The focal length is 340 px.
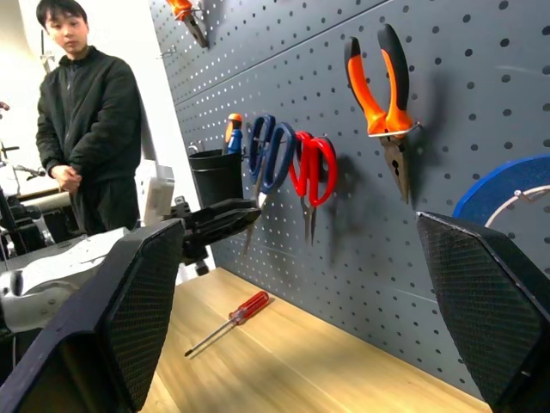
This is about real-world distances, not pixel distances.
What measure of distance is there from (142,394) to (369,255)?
372 millimetres

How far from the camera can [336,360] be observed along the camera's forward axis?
43.3cm

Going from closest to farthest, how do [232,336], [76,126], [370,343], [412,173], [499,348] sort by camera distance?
[499,348], [412,173], [370,343], [232,336], [76,126]

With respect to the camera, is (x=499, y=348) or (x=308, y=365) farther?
(x=308, y=365)

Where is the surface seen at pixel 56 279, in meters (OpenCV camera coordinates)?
(-0.187, 0.063, 0.293)

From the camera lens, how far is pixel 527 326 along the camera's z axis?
61 millimetres

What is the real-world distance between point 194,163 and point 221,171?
4.0 centimetres

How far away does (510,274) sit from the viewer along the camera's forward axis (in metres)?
0.066

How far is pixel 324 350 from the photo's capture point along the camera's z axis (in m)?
0.456

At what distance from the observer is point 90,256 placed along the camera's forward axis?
0.318 meters

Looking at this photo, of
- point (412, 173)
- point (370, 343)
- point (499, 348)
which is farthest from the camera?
point (370, 343)

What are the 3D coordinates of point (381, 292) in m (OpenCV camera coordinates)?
(0.138, 0.107, 0.420)

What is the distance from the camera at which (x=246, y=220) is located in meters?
0.344

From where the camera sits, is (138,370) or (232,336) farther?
(232,336)

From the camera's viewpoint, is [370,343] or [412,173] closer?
[412,173]

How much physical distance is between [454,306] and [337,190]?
0.331m

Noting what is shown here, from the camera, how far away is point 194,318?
2.047 ft

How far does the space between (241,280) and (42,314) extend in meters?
0.456

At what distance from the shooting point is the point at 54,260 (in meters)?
0.325

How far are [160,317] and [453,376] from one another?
398mm

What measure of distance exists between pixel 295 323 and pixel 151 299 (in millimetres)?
492

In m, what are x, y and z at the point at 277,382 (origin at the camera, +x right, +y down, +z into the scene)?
(0.008, 0.221, 0.425)

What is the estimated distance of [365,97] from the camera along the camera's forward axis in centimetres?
28.5
